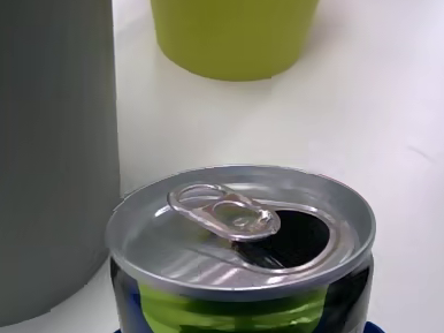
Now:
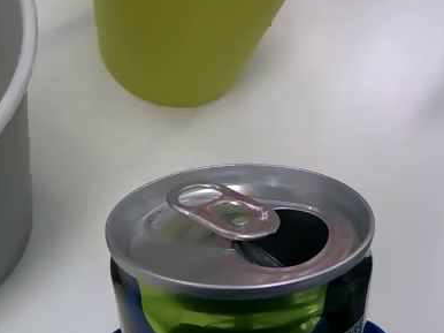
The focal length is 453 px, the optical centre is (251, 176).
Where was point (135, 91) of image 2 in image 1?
[202, 72]
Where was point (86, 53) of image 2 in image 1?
[146, 51]
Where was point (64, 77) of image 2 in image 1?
[128, 73]
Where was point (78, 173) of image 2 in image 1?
[160, 153]
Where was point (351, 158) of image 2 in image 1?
out of view
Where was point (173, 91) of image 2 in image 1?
[242, 59]
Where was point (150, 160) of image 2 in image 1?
[232, 132]
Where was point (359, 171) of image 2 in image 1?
out of view
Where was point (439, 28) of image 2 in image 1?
out of view
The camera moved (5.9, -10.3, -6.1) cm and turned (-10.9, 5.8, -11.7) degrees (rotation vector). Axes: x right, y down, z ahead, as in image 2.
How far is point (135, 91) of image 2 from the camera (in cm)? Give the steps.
Match in image 1: (202, 72)
Lens distortion: small
Without the rotation = (202, 72) rotated by (10.9, -5.8, 11.7) degrees = (184, -39)
Disparity in y = -39 − 91 = -130 px
Pixels from centre = -39 − 176 = -215 px
Depth = (focal length × move down − pixels from centre × move ahead) ÷ disparity = (453 × (-10.3) − (-215) × (-6.1)) ÷ (-130) = (-4665.9 − 1311.5) ÷ (-130) = -5977.4 ÷ (-130) = 46.0 cm
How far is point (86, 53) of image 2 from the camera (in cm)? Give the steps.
Match in image 1: (146, 51)
Lens distortion: small
Without the rotation = (146, 51) rotated by (10.9, -5.8, 11.7) degrees = (126, -79)
Disparity in y = -79 − 53 = -132 px
Pixels from centre = -79 − 176 = -255 px
Depth = (focal length × move down − pixels from centre × move ahead) ÷ disparity = (453 × (-10.3) − (-255) × (-6.1)) ÷ (-132) = (-4665.9 − 1555.5) ÷ (-132) = -6221.4 ÷ (-132) = 47.1 cm
